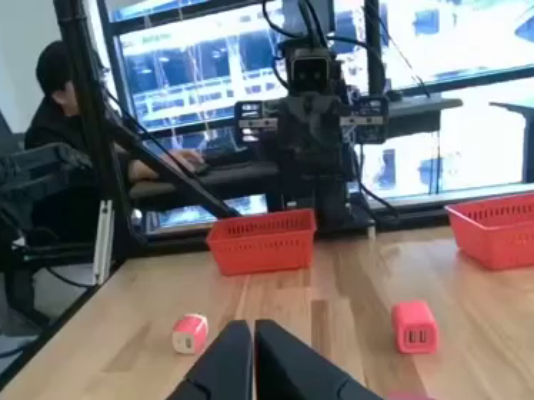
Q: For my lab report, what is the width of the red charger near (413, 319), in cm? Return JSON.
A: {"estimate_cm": 3.6}
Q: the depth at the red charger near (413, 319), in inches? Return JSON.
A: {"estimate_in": 16.2}
